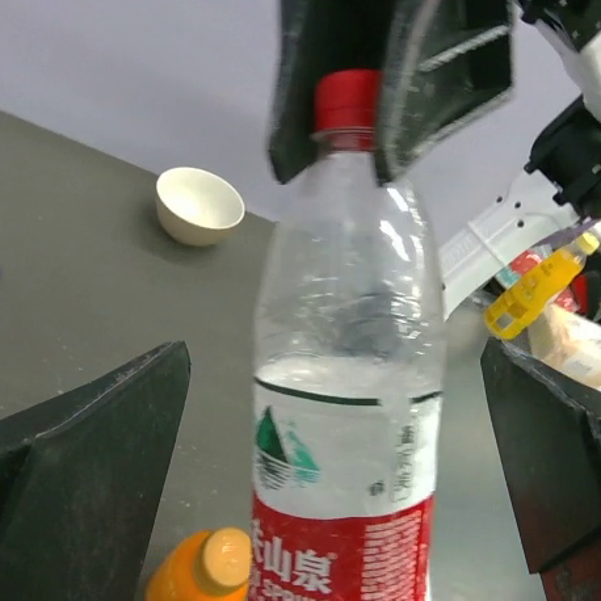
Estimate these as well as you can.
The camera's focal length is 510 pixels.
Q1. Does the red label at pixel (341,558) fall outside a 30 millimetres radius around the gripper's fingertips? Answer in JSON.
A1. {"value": true}

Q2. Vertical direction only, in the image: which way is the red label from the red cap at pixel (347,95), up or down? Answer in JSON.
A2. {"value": "down"}

